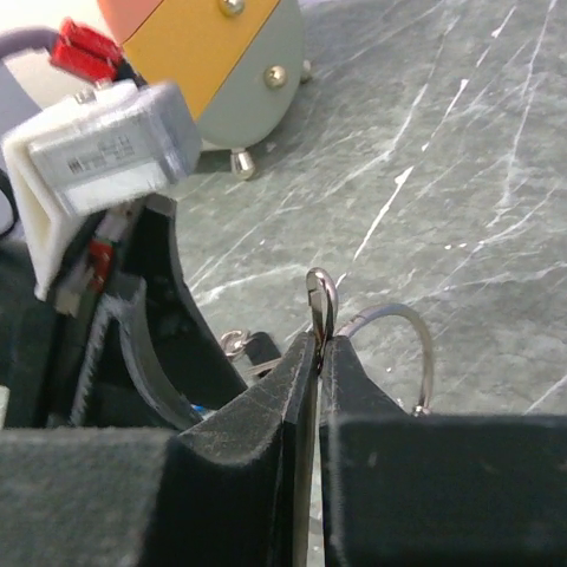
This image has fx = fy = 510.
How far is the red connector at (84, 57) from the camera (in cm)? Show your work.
Actual span ≈ 1.6 cm
Edges: (77, 75), (96, 32)
Span in the image = √((96 − 77)² + (75 − 32)²) = 47 px
Depth = focal length × actual span ÷ span in the image = 510 × 1.6 ÷ 47 = 17.4 cm
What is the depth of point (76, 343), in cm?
17.5
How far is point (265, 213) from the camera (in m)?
0.483
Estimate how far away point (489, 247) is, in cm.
35.7
